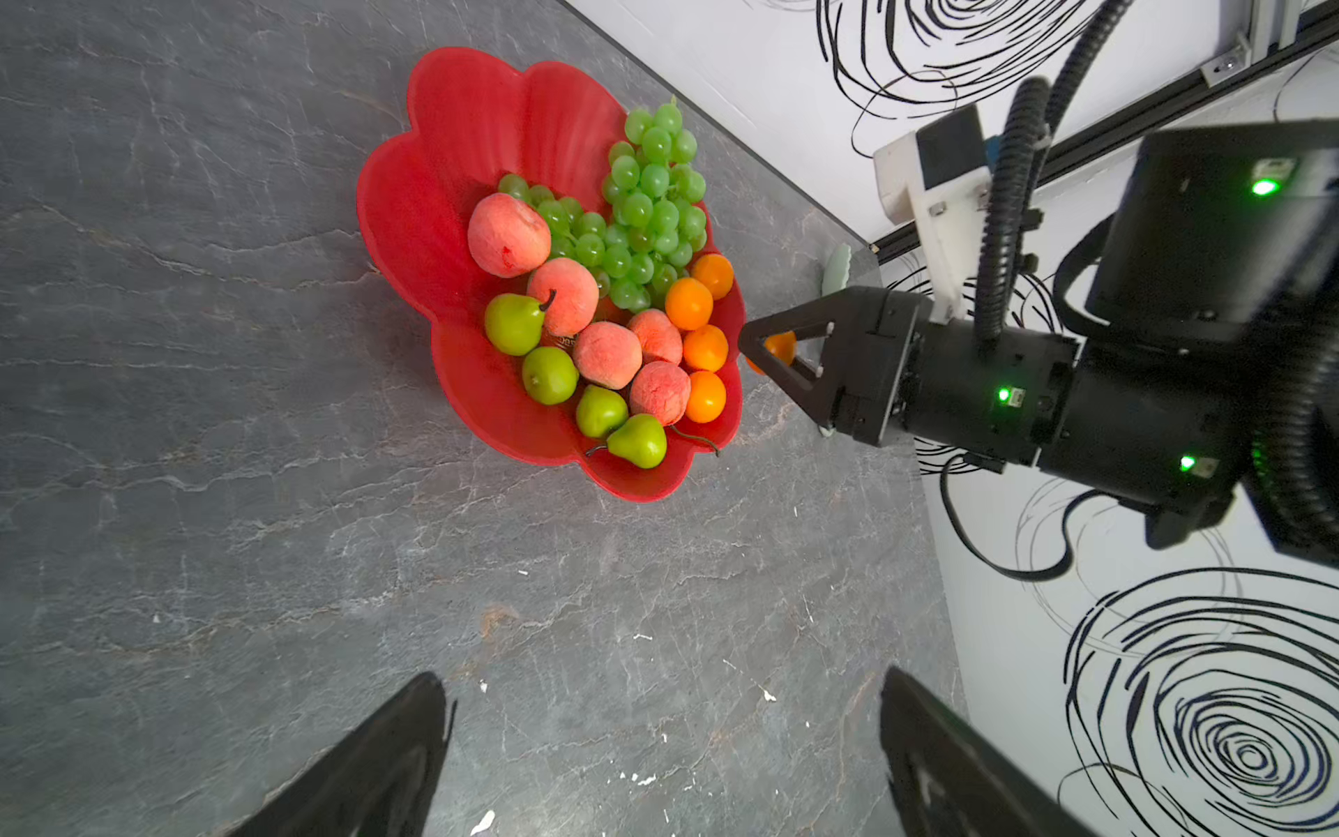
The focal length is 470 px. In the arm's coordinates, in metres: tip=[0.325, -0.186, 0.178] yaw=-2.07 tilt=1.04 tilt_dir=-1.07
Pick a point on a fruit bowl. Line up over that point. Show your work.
Fruit bowl: pixel (495, 120)
Spot straight below the gripper: (413, 641)
Gap right in the picture ≈ -0.009 m (measured in the arm's xy plane; from this camera angle, the point appears right of the landing spot)
Gap up in the picture ≈ 0.259 m
Picture right, in the arm's axes = (cos(yaw), sin(yaw)) = (cos(-2.07), sin(-2.07)) = (-0.479, -0.878)
Picture up, in the arm's axes = (-sin(yaw), cos(yaw)) = (0.878, -0.479)
Move = gap right × picture right + gap up × picture up = -0.009 × (-0.479, -0.878) + 0.259 × (0.878, -0.479) = (0.232, -0.116) m
New position = tip + move = (0.325, -0.186) + (0.232, -0.116) = (0.557, -0.302) m
Distance to move = √(0.232² + (-0.116)²) = 0.259 m
Already lined up (within 0.02 m)? 0.259 ≥ 0.02, so no
